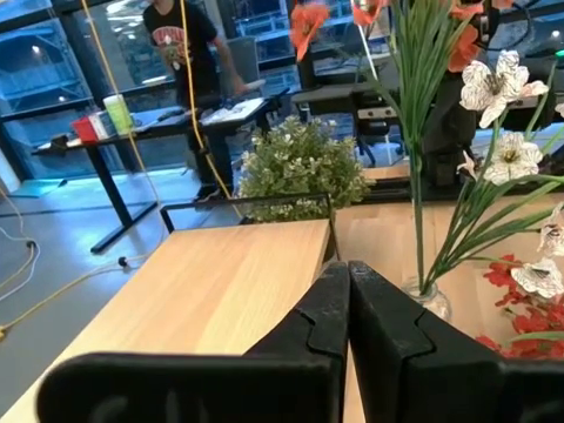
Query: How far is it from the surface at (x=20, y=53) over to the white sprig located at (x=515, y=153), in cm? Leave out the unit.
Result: 507.2
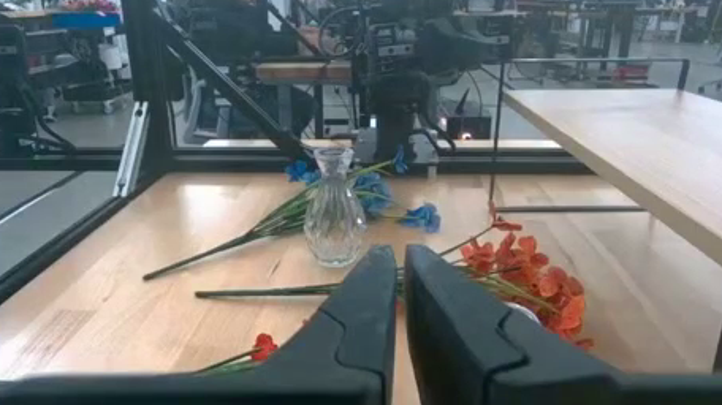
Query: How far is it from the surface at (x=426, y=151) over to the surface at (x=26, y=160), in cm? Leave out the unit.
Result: 61.3
